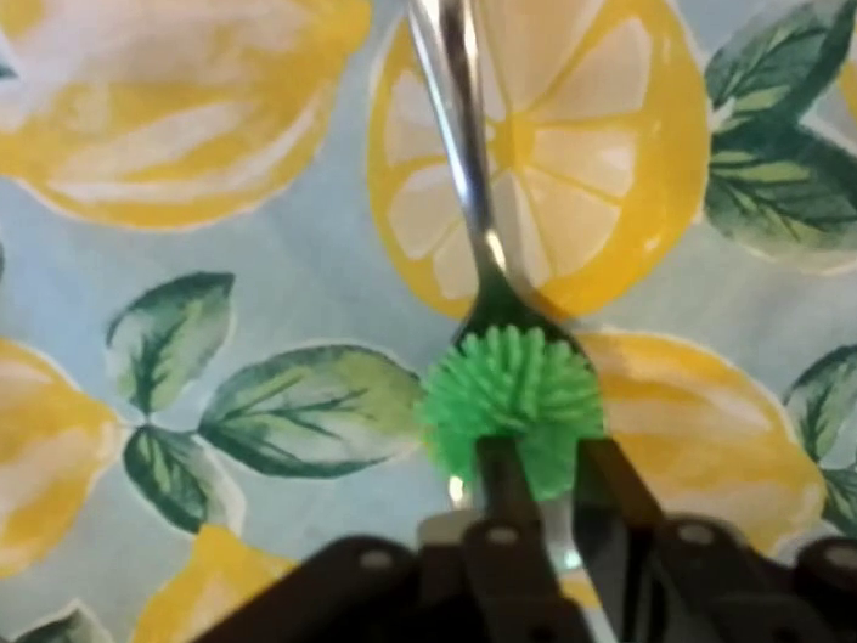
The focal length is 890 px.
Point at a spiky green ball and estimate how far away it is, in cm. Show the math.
Location: (511, 385)
Opposite edges: (423, 388), (603, 429)
Size in pixels = √((603 - 423)² + (429 - 388)²) = 185 px
True size ≈ 4.0 cm
Distance = focal length × true size / size in pixels = 890 × 4.0 / 185 = 19.2 cm
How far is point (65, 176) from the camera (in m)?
0.194
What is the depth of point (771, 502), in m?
0.213
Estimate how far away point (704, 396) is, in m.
0.209
